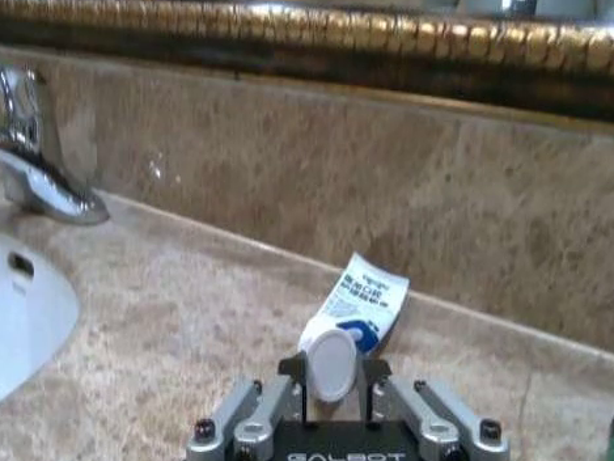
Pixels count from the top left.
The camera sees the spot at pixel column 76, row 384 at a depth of 252 millimetres.
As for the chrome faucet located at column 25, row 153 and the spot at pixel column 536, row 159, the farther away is the chrome faucet located at column 25, row 153.
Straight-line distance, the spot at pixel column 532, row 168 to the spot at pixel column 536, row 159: 6 millimetres.
